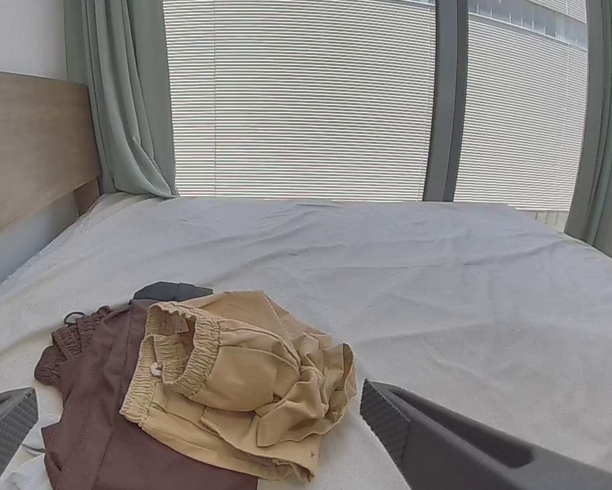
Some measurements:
From where the picture was taken, the point at (358, 91) is about 1.55 m away.
In camera coordinates, the point at (167, 474) has a depth of 0.29 m.
The estimated depth of the point at (278, 361) from the camera is 0.41 m.
